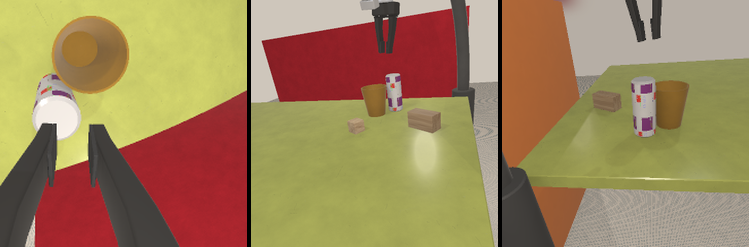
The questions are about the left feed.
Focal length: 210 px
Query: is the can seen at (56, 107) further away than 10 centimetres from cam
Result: Yes
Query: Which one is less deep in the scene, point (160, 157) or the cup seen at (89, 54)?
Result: cup seen at (89, 54)
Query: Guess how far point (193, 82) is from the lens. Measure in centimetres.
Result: 41
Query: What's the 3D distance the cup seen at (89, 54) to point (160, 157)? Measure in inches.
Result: 26
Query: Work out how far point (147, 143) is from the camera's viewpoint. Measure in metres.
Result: 1.00
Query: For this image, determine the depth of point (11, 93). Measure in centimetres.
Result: 31
